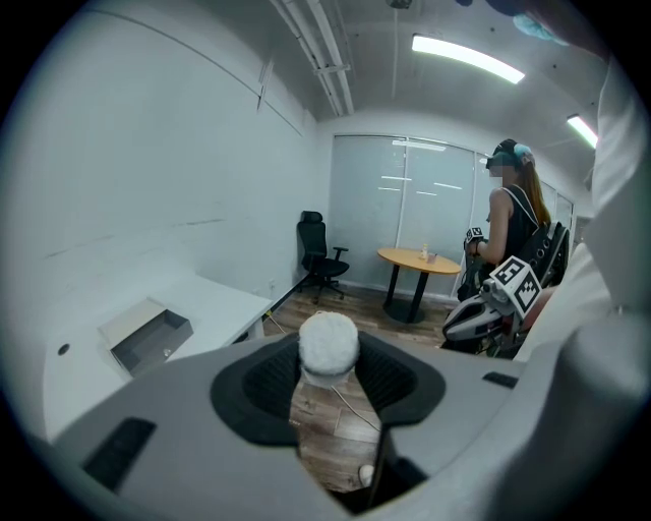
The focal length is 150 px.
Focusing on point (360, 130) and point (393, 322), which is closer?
point (393, 322)

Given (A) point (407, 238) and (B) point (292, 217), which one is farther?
(A) point (407, 238)

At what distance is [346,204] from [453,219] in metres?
1.653

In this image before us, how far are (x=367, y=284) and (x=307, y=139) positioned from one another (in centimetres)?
239.1

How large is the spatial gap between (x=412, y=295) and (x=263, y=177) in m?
2.539

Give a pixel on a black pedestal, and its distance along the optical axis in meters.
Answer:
[417, 292], 1.545 meters

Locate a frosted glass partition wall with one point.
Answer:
(407, 193)

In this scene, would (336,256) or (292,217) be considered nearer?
(292,217)

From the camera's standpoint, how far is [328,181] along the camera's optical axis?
7.299 feet

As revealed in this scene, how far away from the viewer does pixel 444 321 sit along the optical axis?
5.300ft

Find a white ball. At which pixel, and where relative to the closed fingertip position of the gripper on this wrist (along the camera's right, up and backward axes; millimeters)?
(329, 342), offset (-7, 2, 23)

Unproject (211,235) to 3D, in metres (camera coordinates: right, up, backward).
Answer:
(-0.742, 0.152, -0.830)

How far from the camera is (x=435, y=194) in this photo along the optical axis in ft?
6.110

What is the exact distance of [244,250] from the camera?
3.769 ft

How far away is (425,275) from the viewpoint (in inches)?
57.82

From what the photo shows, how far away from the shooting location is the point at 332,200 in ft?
7.533

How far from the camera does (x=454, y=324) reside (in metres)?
0.225

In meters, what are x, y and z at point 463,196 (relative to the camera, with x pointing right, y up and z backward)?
(2.024, 0.934, -1.739)

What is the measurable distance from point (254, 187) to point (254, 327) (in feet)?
3.585

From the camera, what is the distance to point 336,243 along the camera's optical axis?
243.7cm
